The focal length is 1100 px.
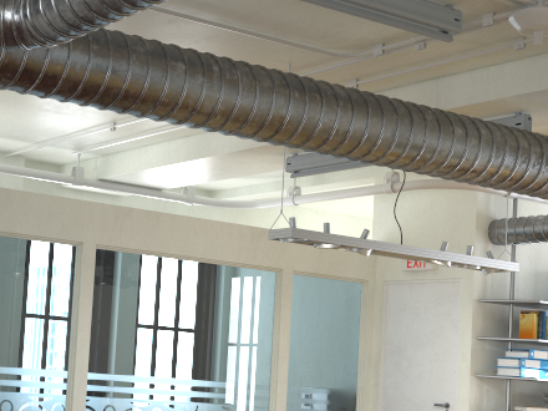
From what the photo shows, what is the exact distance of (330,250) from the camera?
48.2ft

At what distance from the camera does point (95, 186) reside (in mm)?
14601

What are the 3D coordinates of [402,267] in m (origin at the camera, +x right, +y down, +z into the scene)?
(1.58, 0.79, 14.77)

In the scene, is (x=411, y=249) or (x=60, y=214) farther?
(x=60, y=214)

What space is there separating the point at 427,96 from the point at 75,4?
18.5ft

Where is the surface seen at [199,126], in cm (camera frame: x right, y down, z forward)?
(-50, -54, 759)

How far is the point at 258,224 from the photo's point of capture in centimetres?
1778

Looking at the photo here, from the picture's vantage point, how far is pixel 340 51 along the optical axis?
975 centimetres

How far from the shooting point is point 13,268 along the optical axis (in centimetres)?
1170

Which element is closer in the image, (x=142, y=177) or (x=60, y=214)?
(x=60, y=214)

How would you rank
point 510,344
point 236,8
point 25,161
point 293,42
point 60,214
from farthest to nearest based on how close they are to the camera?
point 25,161, point 510,344, point 60,214, point 293,42, point 236,8

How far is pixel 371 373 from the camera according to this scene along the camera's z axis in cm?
1501

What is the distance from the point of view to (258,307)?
13.9m

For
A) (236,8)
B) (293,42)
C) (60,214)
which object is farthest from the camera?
(60,214)

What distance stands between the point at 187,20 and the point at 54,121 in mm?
4139

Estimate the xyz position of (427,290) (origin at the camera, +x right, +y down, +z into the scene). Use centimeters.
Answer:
(186, 108, 1457)

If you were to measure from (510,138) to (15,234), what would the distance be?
5168 mm

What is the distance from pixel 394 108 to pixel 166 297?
17.2ft

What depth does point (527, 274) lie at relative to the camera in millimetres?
14704

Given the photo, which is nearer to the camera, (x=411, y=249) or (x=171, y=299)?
(x=411, y=249)

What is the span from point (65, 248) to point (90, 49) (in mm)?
5670

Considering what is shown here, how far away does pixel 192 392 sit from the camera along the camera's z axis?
13163 millimetres

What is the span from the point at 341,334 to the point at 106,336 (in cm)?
362
